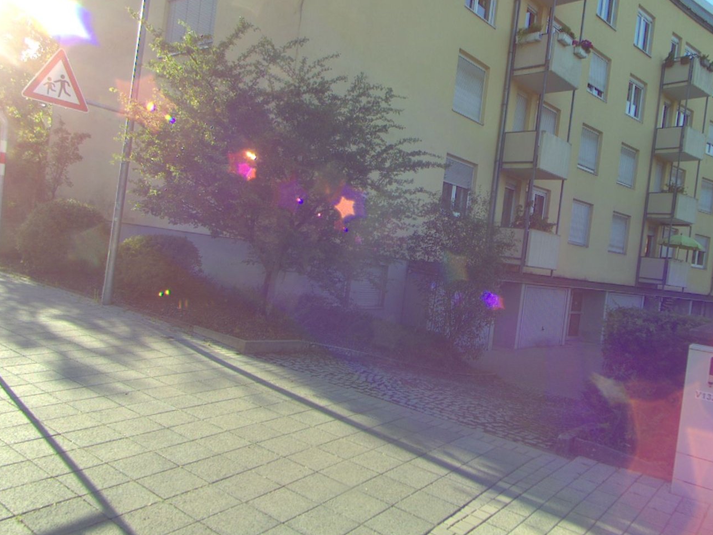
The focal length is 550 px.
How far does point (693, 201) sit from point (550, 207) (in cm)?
883

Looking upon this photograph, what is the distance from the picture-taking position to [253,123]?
25.2 feet

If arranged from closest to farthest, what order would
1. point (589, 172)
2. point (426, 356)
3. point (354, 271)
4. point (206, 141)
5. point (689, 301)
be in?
point (206, 141) < point (354, 271) < point (426, 356) < point (589, 172) < point (689, 301)

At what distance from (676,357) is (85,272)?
11.3 meters

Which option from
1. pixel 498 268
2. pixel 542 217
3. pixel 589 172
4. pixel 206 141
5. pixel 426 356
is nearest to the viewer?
pixel 206 141

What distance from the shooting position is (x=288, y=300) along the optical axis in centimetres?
960

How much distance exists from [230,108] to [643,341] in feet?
19.7

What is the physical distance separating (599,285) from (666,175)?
22.9 ft

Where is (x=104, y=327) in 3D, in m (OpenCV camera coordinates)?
(-3.20, 0.73, 7.25)

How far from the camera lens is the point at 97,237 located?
37.2ft

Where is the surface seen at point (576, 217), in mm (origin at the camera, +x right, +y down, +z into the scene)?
(8428, -1836, 20515)

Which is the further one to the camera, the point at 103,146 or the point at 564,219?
the point at 564,219

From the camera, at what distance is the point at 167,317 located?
26.6ft

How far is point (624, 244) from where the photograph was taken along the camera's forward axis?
2300 centimetres

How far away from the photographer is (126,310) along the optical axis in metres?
8.42

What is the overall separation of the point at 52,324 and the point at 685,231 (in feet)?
89.7

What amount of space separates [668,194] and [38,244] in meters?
22.9

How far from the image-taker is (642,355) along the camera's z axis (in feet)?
17.6

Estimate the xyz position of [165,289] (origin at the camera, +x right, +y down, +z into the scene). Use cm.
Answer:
(-308, 34, 915)

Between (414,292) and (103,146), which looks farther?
(103,146)

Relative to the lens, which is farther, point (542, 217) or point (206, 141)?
point (542, 217)

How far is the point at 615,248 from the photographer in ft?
74.3

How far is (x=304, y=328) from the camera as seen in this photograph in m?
8.89
